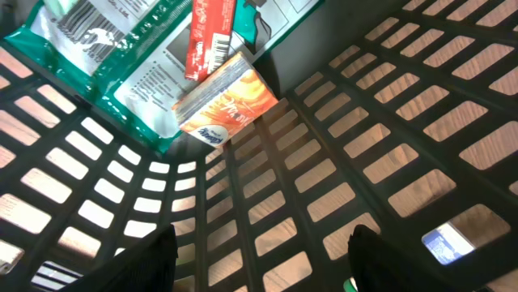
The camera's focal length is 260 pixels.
From the tips of the fingers, how far is it to the small barcode at [89, 29]? A rough figure will do.
8 inches.
Left or right of the claw is the pale green plastic packet at [101, 48]?
Left.
How long is a straight line from the fingertips to the white barcode label at [220, 39]? A rough figure will do.
6 inches.
How far away along the pointing direction is the pale green plastic packet at [101, 48] from the gripper fingertips? A rough figure will do.
5 inches.
From the wrist camera's point of view, how high or low is the pale green plastic packet at [101, 48] relative to the gripper's aim? A rough figure will do.
Up 2 inches.
